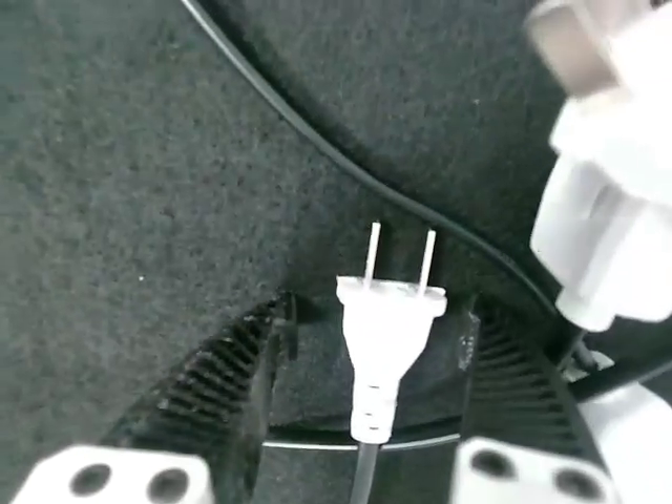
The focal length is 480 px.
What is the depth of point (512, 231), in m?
0.112
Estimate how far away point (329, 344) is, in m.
0.125
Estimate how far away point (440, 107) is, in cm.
10.1
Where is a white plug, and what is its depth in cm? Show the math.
Pixel: (389, 315)
Opposite edges: (344, 336), (431, 328)
Apparent size = sqrt((431 - 344)^2 + (336 - 328)^2) = 87 px
Physical size: about 2.0 cm
Depth = focal length * physical size / apparent size = 480 * 2.0 / 87 = 11.0 cm
